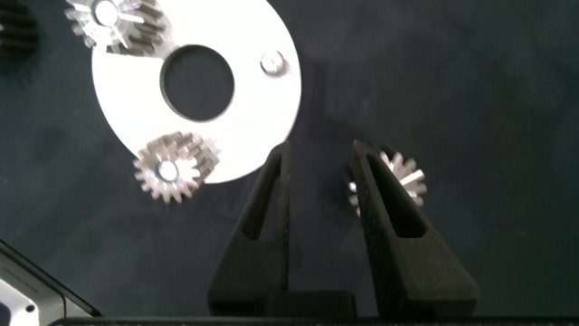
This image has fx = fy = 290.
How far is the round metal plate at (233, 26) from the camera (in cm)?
19.6
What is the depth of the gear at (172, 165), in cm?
18.9
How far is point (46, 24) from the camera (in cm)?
19.2
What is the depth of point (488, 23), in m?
0.18
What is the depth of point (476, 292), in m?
0.06
